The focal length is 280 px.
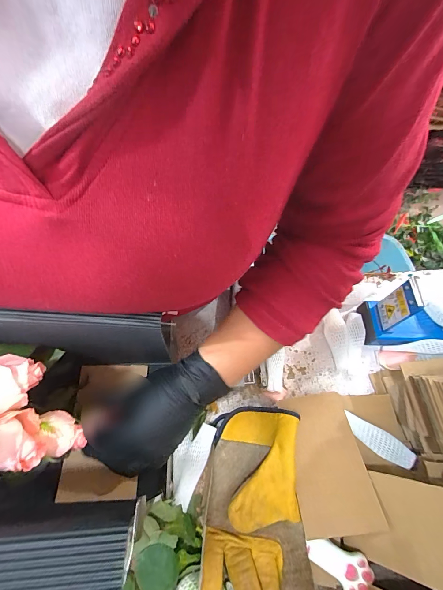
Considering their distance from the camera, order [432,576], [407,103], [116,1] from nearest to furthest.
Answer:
[116,1], [407,103], [432,576]

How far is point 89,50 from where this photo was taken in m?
0.12

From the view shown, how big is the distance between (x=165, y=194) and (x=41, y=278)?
8.3cm

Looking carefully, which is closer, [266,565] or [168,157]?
[168,157]

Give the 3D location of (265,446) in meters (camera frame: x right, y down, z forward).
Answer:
(0.052, 0.178, 0.335)

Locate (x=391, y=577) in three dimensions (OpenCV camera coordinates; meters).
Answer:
(0.166, 0.276, 0.278)

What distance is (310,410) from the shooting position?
37.0cm

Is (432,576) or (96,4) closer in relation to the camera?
(96,4)

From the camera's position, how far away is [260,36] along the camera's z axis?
0.356ft

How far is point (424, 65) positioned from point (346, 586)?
0.42 m

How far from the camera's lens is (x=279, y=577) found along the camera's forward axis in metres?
0.27

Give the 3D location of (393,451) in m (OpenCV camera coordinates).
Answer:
(0.199, 0.181, 0.329)

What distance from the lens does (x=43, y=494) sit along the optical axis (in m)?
0.30

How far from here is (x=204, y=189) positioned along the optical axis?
0.14 meters

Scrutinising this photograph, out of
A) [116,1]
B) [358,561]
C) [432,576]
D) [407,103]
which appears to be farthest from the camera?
[358,561]

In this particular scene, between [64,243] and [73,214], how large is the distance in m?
0.02

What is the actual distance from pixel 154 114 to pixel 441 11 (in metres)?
0.13

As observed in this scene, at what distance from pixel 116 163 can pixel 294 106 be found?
86 mm

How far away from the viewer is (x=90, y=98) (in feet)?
0.39

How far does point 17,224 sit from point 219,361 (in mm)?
189

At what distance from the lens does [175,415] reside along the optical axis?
0.27m

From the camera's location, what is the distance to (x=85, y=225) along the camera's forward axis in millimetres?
138

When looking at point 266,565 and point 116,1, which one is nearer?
point 116,1
